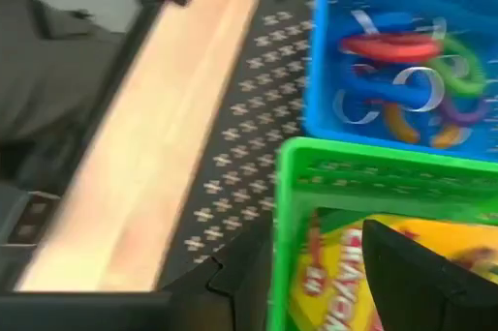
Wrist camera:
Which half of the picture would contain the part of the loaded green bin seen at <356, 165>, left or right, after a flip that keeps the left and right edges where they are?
Right
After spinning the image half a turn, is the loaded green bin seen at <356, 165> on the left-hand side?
Yes
